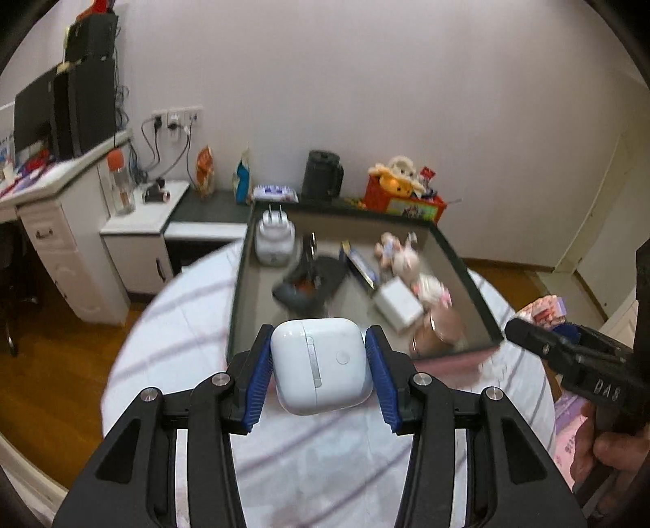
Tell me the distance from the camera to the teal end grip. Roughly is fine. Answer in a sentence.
I can't answer that: there isn't a teal end grip in the photo.
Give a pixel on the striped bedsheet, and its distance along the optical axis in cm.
<325, 459>, 16 cm
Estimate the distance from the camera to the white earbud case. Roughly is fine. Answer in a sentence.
The white earbud case sits about 10 cm away.
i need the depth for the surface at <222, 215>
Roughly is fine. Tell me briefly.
Depth: 92 cm.
